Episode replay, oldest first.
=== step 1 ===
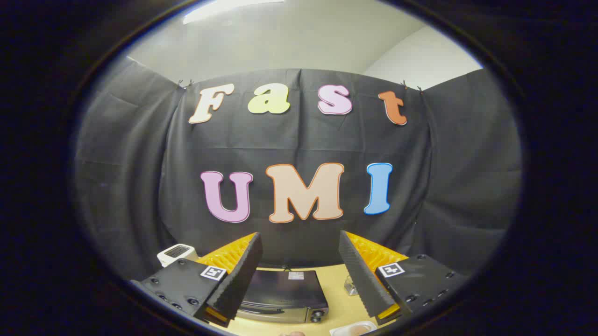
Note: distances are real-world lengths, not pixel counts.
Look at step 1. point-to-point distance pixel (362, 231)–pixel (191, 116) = 1246 millimeters
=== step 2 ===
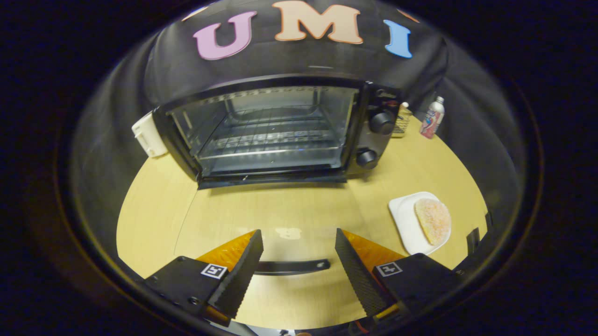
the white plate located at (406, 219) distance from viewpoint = 215 millimeters
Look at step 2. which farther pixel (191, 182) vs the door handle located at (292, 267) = pixel (191, 182)
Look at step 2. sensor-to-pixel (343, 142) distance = 220 millimeters
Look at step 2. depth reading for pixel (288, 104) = 376 millimeters
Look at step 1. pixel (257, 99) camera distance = 710 millimeters
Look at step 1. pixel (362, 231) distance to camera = 710 millimeters
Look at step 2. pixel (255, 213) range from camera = 243 millimeters
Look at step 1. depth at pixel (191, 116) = 688 millimeters
